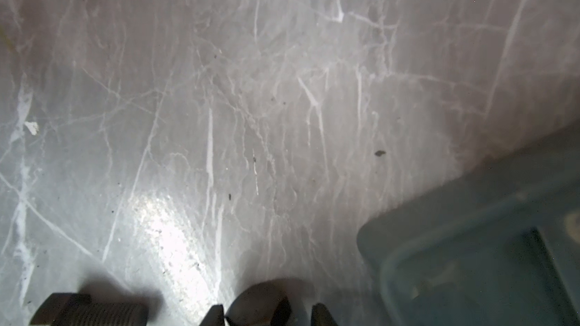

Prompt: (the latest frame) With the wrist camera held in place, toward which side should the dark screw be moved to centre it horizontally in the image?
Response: right

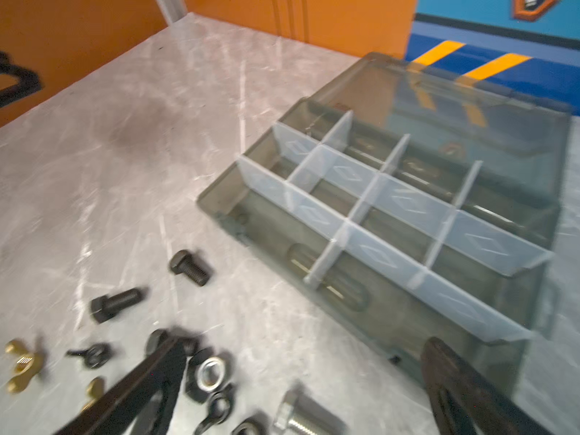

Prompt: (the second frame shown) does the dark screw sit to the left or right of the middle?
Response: left

